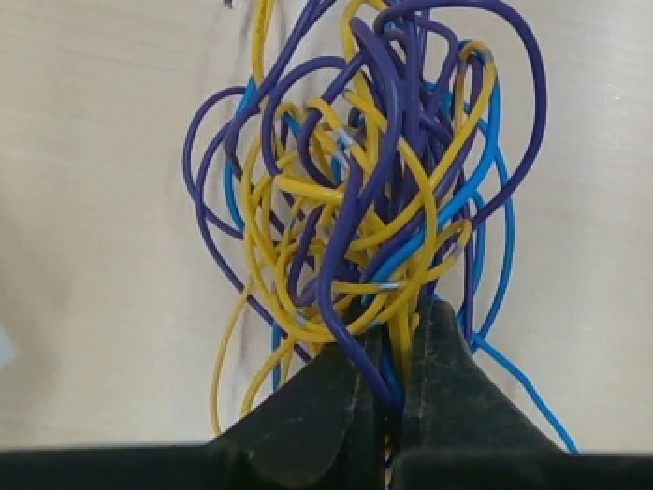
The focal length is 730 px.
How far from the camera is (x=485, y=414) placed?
0.09m

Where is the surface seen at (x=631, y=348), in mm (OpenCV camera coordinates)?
(87, 30, 201)

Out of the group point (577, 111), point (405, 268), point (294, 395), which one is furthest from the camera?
point (577, 111)

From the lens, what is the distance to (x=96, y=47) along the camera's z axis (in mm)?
201

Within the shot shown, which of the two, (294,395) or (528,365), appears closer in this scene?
(294,395)

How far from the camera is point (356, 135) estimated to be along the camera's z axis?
12.7cm

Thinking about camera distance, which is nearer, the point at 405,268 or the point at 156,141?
the point at 405,268

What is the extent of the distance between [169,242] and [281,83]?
0.211ft

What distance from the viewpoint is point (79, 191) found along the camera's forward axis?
20.5cm

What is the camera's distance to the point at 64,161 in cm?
20.4

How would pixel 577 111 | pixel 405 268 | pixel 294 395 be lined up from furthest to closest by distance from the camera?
pixel 577 111
pixel 405 268
pixel 294 395

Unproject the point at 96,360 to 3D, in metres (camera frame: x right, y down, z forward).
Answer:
(-0.061, 0.031, 0.209)

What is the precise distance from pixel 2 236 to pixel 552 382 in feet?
0.51

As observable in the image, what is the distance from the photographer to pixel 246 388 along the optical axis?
0.21m

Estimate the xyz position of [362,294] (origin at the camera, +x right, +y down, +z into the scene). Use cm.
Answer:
(0.6, 0.8, 12.0)

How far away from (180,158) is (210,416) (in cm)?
7.1

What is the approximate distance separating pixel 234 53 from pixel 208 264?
57mm

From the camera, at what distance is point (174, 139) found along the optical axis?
0.20 m

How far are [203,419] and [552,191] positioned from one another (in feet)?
0.38

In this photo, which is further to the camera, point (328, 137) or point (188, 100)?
point (188, 100)

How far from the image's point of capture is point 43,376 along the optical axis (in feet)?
0.69

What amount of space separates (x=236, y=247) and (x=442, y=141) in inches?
3.60

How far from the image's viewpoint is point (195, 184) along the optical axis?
0.20m
